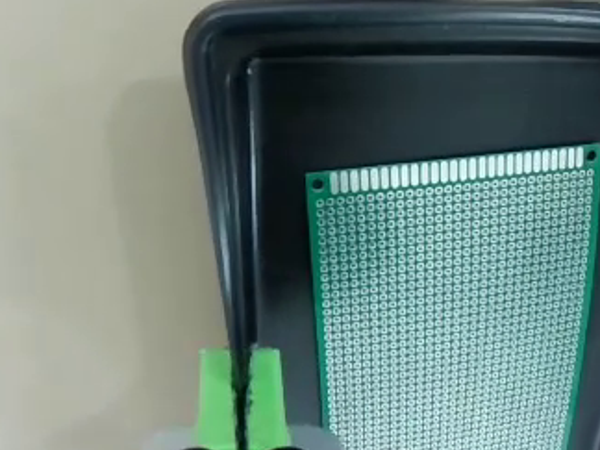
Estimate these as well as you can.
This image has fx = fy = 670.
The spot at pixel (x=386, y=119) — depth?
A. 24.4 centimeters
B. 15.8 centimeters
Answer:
B. 15.8 centimeters
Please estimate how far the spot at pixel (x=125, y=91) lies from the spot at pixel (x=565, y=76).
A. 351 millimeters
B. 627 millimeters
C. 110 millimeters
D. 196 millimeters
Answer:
C. 110 millimeters
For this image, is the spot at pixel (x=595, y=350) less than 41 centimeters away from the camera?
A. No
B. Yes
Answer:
B. Yes
